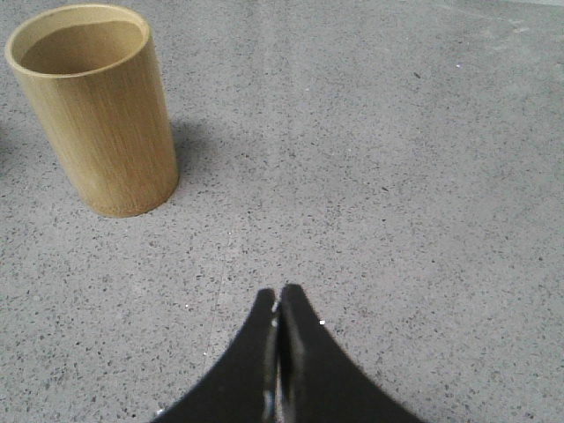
From where the camera stands, is the surface at (x=78, y=294) or the surface at (x=211, y=144) closer? surface at (x=78, y=294)
Please determine how far apart the surface at (x=351, y=241) and the surface at (x=211, y=144) are. Answer in centimetres. Number only. 15.4
How far into the scene is the surface at (x=351, y=241), counting from the camera in centimetres? Number only. 33.0
Find the distance between the surface at (x=22, y=144) and the surface at (x=50, y=193). Answer in centimetres. Number only. 6.8
Report the depth value at the surface at (x=503, y=26). Answer in centimetres. Number only. 54.5
